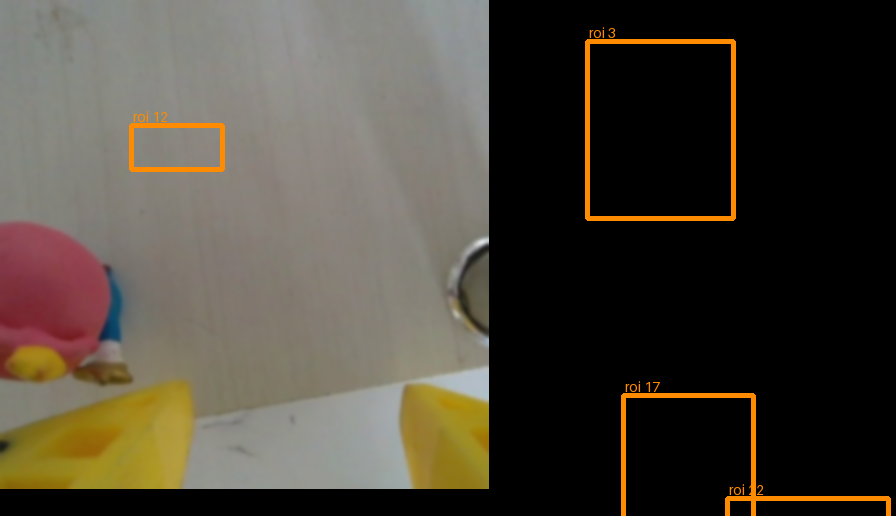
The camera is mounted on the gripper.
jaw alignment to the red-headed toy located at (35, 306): left by 4.2 centimetres / up by 3.6 centimetres
